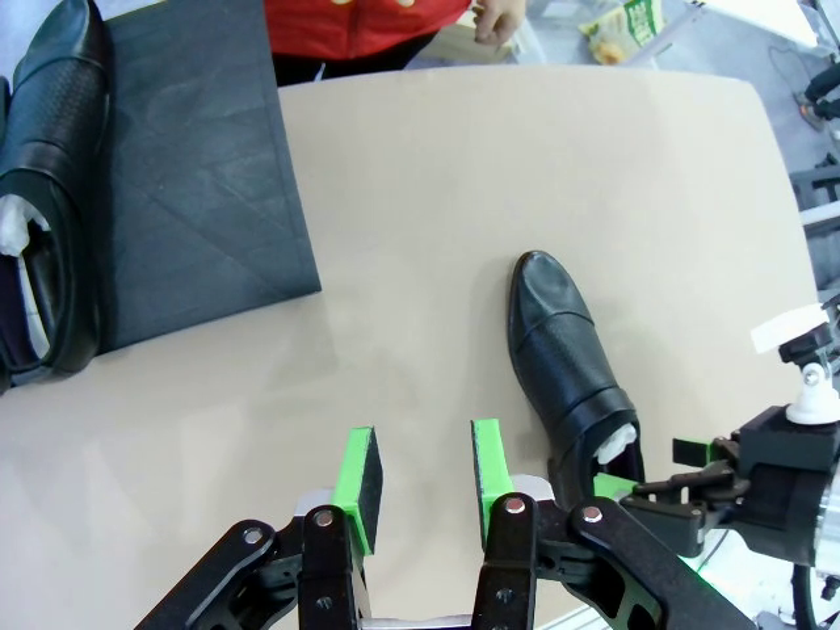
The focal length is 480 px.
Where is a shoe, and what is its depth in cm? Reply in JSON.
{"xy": [561, 366], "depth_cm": 39.2}
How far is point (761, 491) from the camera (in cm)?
21.2
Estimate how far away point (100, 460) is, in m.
0.343
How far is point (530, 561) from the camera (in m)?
0.084
